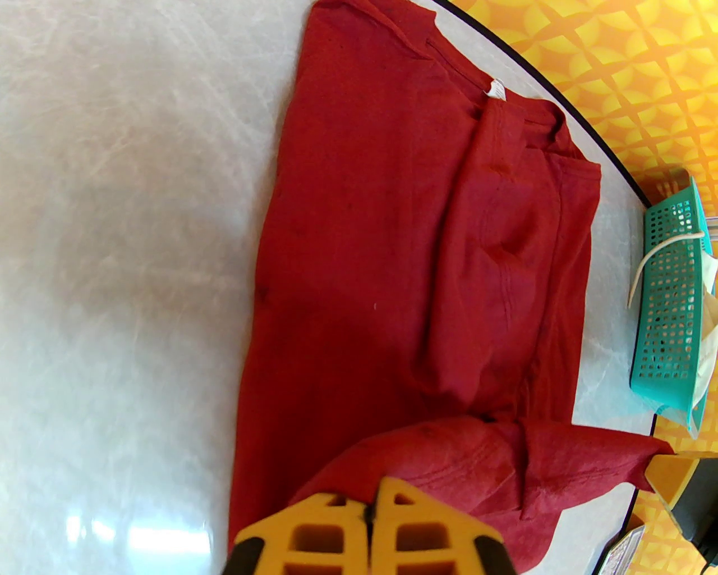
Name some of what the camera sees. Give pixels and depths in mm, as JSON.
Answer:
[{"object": "red cloth", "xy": [392, 254], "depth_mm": 181}]

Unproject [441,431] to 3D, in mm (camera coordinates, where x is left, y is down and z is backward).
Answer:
(-33, 52, -142)

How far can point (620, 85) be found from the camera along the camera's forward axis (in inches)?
10.31

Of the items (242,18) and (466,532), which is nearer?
(466,532)

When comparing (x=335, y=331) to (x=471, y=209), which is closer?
(x=335, y=331)

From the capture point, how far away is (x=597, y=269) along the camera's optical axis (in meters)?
0.32

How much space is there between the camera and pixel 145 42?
4.81 inches

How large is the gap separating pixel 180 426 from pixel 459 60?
0.28 metres

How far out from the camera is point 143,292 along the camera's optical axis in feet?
0.43

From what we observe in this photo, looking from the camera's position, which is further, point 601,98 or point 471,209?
point 601,98

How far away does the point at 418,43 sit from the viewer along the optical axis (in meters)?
0.20

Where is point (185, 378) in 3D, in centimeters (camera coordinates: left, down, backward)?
(7.1, 3.2, -14.0)

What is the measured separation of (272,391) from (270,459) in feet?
0.10

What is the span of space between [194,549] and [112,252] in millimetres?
139

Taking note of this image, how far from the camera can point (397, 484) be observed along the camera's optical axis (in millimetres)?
82

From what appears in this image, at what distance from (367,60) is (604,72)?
0.887 feet

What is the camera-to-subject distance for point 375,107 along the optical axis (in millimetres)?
182

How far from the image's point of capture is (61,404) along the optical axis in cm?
11.0
